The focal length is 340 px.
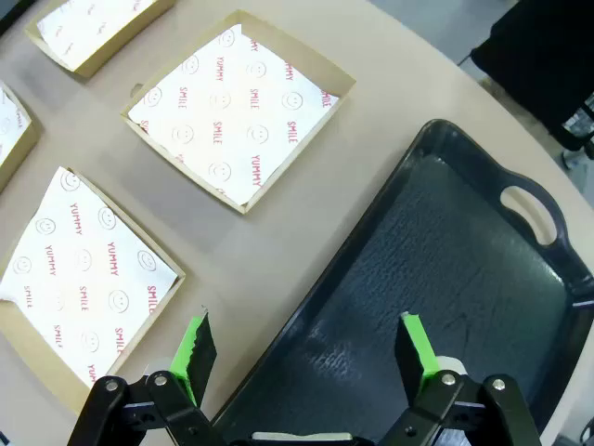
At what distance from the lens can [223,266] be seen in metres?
0.246

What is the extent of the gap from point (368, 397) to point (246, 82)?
282 millimetres

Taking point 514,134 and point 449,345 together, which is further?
point 514,134

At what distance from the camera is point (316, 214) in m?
0.262

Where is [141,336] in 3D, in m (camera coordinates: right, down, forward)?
(-0.117, 0.079, 0.226)

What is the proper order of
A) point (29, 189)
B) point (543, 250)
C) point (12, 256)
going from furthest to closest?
point (543, 250) > point (29, 189) > point (12, 256)

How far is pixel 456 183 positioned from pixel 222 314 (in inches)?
9.02

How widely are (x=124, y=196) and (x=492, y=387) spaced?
0.874 feet

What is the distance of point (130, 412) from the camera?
8.1 cm

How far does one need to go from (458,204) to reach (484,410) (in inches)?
9.02

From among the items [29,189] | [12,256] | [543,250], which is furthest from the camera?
[543,250]

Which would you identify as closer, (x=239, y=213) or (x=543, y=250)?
(x=239, y=213)

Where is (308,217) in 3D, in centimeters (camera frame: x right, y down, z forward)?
(0.8, -1.0, 26.1)

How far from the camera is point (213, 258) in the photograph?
24.6 cm

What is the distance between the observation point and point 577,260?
26.9 centimetres

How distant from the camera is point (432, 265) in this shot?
0.263 metres

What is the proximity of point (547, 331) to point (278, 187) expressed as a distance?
0.306 m

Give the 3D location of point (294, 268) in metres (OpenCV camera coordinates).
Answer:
(-0.002, 0.028, 0.253)

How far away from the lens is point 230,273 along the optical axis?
0.246m

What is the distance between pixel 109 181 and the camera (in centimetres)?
24.5

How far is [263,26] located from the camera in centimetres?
26.3

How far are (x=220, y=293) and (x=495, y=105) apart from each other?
34.0 centimetres

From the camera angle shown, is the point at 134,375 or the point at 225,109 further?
the point at 225,109
